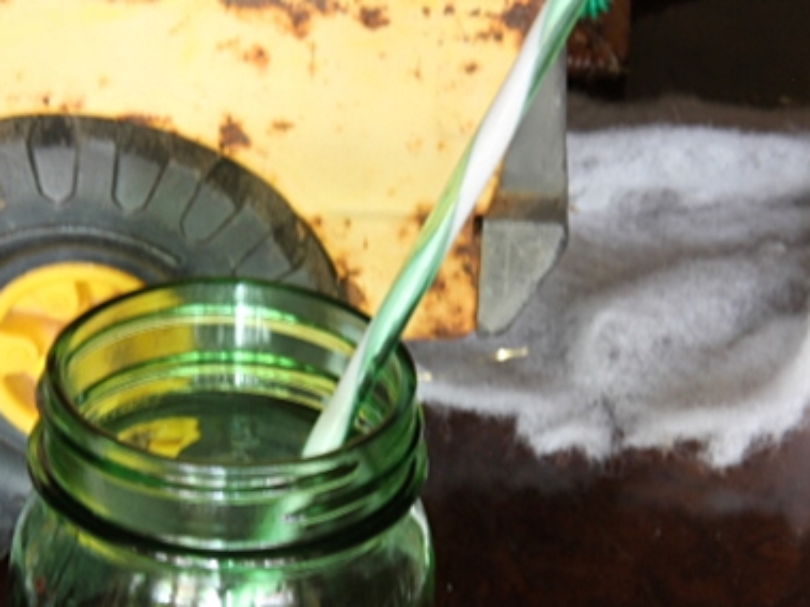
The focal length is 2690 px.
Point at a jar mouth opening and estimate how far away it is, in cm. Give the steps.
Pixel: (223, 417)
Opposite edges: (39, 400), (419, 430)
Size in the image = sqrt((419 - 39)^2 + (430 - 400)^2) = 381 px
True size: about 6.5 cm
Distance from the camera = focal length * true size / size in the image = 2690 * 6.5 / 381 = 45.9 cm
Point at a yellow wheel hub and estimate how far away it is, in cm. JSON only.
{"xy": [35, 328], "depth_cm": 66.0}
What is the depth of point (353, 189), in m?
0.649
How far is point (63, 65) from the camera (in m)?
0.628
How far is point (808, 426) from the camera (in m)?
0.757
